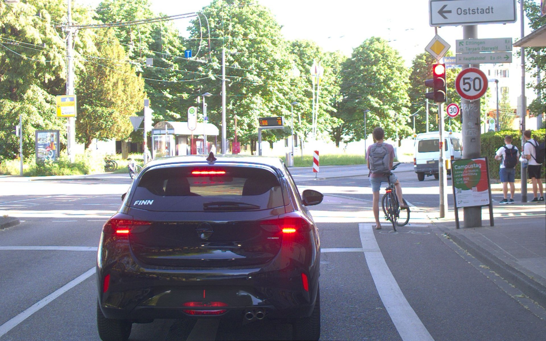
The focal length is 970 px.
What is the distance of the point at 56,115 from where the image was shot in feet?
202

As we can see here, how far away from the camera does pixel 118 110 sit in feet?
206

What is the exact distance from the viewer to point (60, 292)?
33.3 feet

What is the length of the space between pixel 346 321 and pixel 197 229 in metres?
2.30

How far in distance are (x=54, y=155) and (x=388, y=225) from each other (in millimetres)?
41069

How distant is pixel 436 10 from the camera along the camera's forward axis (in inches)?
673

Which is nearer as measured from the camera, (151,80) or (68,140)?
(68,140)

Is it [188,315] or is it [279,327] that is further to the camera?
[279,327]

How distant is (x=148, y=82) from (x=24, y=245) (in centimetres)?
5033

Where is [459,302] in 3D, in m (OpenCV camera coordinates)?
(1.86, 1.33, 9.62)

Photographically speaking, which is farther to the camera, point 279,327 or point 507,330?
point 507,330

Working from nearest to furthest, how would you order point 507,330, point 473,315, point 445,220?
point 507,330
point 473,315
point 445,220

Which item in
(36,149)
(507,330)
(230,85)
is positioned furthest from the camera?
(230,85)

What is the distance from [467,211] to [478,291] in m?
12.4

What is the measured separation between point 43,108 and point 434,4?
45.4m

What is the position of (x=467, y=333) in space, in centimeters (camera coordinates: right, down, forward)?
(164, 138, 817)

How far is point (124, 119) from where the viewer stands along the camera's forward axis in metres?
63.5

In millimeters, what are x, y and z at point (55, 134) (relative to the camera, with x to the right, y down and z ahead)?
(-12473, -1889, 56294)

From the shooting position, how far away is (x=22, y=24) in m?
57.6

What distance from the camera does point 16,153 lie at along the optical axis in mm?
61631

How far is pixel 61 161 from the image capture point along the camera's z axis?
55.8 meters

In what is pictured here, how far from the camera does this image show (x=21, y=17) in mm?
57994

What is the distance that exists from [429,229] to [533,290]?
800 cm
